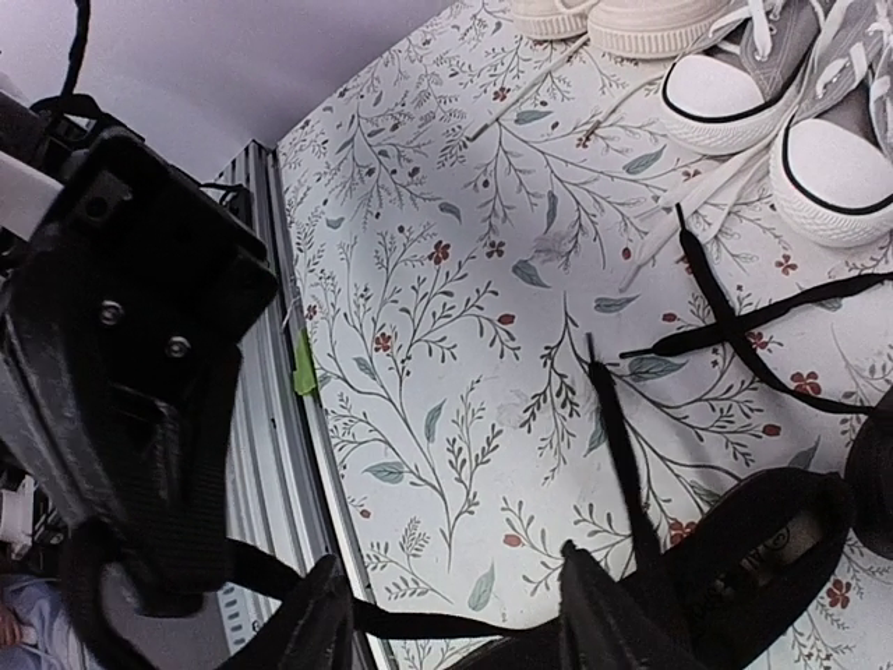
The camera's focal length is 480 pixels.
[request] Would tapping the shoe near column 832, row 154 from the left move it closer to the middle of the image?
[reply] No
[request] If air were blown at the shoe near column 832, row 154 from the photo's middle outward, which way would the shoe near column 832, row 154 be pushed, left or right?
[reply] Right
